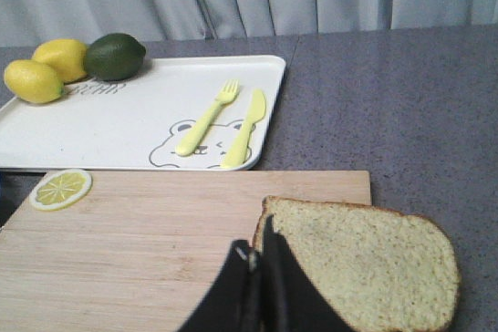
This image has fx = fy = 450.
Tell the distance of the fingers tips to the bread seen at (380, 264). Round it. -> ~22 cm
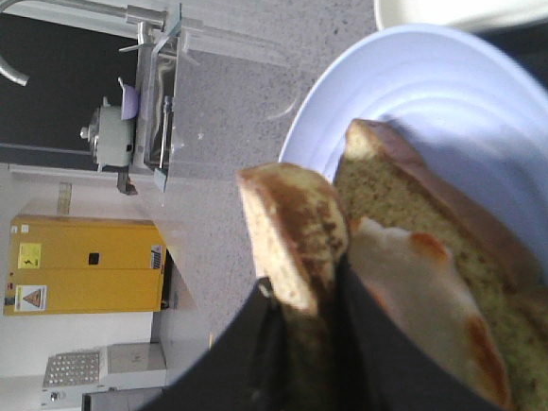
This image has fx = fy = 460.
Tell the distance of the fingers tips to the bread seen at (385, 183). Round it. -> ~7 cm
